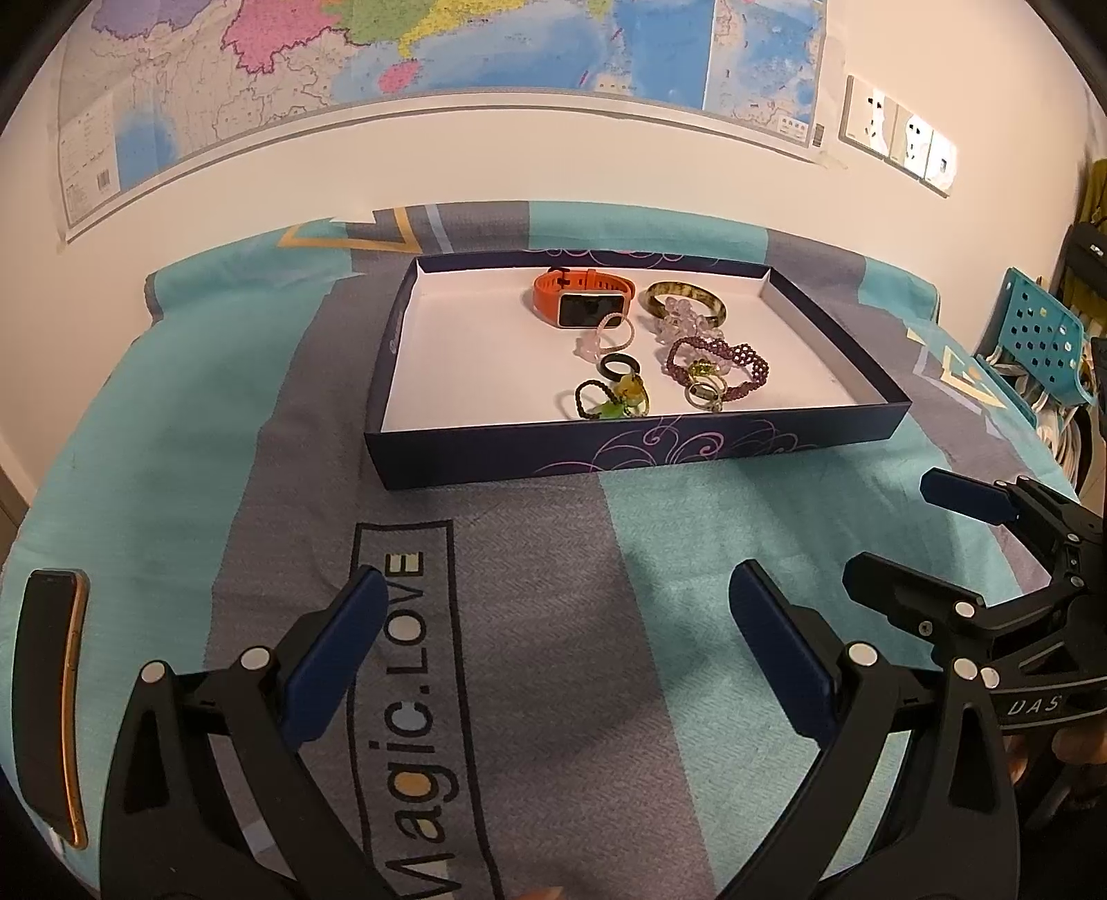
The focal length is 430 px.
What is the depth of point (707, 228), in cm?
36.6
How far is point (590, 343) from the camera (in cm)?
24.2
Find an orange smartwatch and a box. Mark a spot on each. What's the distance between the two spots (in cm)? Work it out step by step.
Orange smartwatch: at (571, 298), depth ≈ 24.6 cm
Box: at (474, 382), depth ≈ 21.8 cm
Offset across the image ≈ 7.6 cm
Depth offset = 24.6 − 21.8 = 2.8 cm
Total distance = √(offset across the image² + depth offset²) = √(7.6² + 2.8²) = 8.1 cm
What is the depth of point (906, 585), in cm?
9.4
